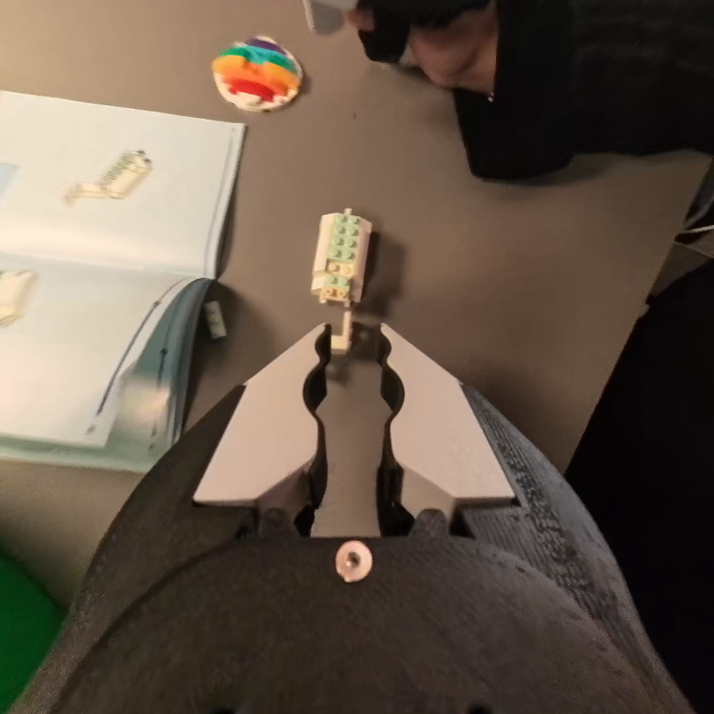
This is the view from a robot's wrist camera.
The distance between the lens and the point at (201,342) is nineteen centimetres.
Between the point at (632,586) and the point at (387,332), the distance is twenty-one centimetres.
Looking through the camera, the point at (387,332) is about thirteen centimetres away.
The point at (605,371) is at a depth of twenty centimetres.
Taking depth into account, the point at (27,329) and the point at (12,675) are fourteen centimetres apart.
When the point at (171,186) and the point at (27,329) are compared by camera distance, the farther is the point at (171,186).
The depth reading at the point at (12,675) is twelve centimetres.
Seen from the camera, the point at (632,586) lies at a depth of seventeen centimetres.
